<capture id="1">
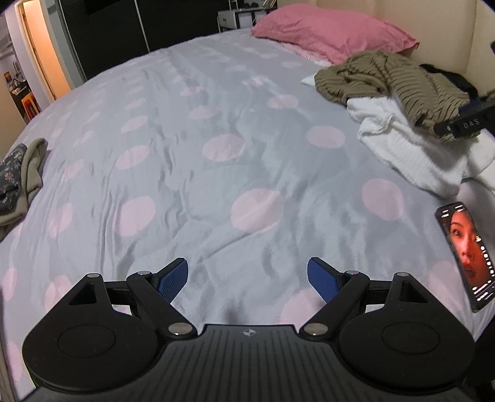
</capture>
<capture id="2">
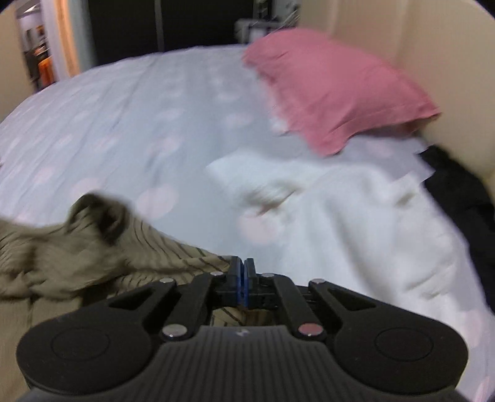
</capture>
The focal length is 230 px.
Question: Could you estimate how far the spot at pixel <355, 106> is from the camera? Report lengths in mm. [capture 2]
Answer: 476 millimetres.

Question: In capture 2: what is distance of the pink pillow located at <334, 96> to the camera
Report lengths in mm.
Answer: 481 millimetres.

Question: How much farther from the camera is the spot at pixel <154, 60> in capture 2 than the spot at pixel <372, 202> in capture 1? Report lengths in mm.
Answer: 709 millimetres.

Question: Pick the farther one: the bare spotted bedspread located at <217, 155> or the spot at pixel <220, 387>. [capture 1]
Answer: The bare spotted bedspread located at <217, 155>.

